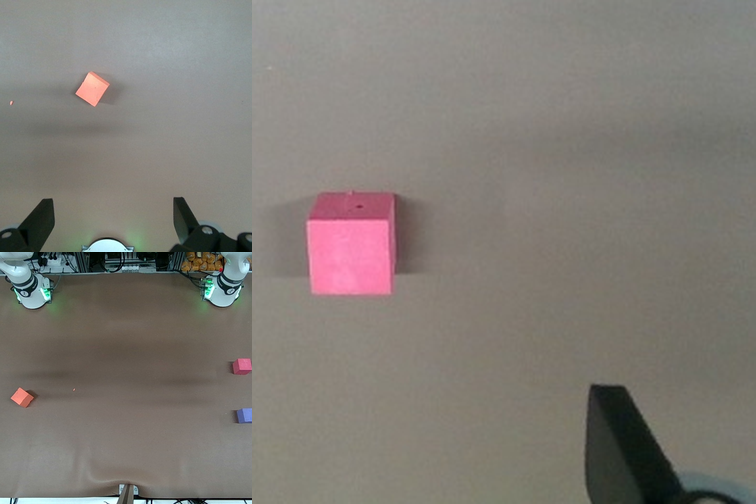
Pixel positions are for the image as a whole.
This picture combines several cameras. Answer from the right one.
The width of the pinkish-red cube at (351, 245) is 65 millimetres.
